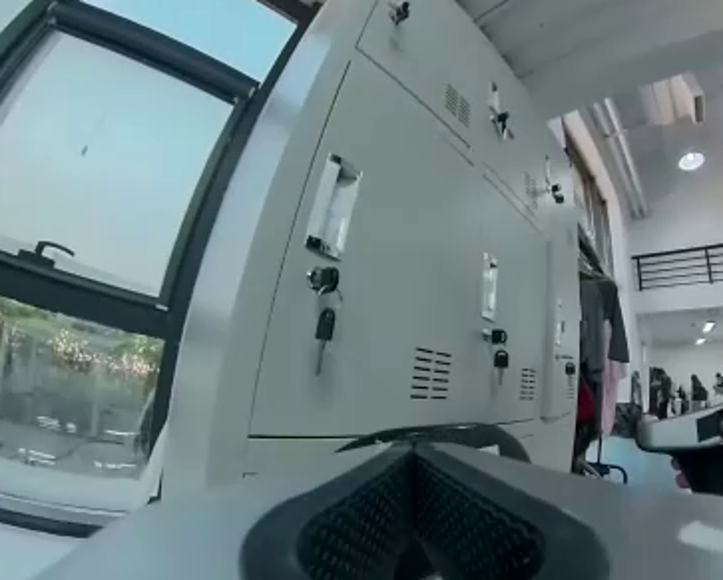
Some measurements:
Measured from the camera, the point at [654, 333] is 474.6 cm away.
Measured from the camera, the point at [640, 96] is 315.1 cm away.
Measured from the camera, the point at [144, 311] is 76.6 cm away.
Measured from the camera, the point at [142, 262] is 79.0 cm away.
